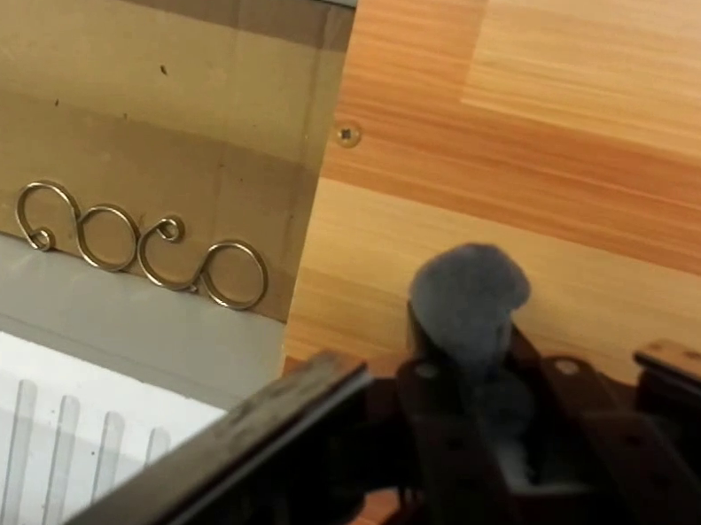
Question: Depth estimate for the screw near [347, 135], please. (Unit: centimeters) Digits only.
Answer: 20.6

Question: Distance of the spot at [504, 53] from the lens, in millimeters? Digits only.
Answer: 191

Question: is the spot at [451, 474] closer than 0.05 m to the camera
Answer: no

